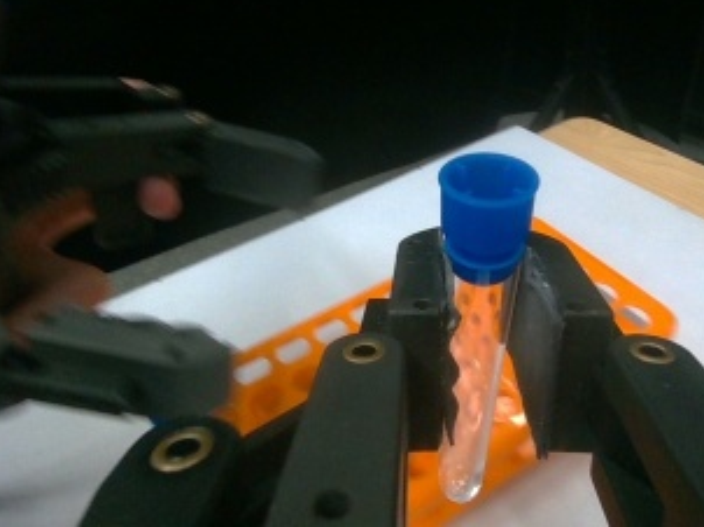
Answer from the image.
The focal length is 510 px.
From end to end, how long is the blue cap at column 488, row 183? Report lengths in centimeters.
Around 2.0 cm, longest side.
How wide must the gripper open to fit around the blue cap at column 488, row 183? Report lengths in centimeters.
Close to 1.3 cm.
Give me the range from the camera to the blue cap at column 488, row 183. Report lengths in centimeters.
Around 7.6 cm.
